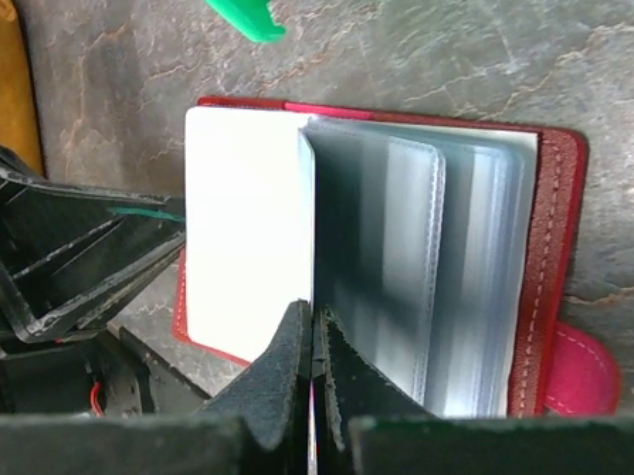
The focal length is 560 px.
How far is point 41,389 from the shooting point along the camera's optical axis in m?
0.370

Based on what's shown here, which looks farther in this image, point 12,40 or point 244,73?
point 12,40

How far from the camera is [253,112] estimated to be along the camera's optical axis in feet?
0.601

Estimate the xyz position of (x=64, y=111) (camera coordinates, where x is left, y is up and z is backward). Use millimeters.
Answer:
(175, 87, -386)

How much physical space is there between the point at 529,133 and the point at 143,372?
0.952 feet

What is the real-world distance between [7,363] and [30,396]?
0.026m

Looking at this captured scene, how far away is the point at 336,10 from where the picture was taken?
162 millimetres

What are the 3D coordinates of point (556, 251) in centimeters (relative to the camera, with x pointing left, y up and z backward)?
(-5.2, -0.3, -12.1)

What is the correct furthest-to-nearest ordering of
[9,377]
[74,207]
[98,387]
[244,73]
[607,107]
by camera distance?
[98,387]
[9,377]
[74,207]
[244,73]
[607,107]

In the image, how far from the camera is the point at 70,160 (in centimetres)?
39.6

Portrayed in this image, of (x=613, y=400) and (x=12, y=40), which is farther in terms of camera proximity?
(x=12, y=40)

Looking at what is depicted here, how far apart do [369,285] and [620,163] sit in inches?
2.61

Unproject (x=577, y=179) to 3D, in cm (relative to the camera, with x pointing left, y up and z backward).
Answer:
(-5.4, 1.2, -11.5)

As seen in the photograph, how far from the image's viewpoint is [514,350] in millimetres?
131

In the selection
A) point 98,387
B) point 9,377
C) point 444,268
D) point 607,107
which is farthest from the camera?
point 98,387

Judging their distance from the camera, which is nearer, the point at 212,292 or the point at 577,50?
the point at 577,50

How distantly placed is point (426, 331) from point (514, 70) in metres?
0.065

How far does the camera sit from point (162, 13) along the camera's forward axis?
247mm

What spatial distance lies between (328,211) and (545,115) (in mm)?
61

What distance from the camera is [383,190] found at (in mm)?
140

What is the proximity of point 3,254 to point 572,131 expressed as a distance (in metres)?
0.210

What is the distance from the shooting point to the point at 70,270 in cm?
22.9

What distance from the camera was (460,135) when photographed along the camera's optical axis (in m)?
0.133
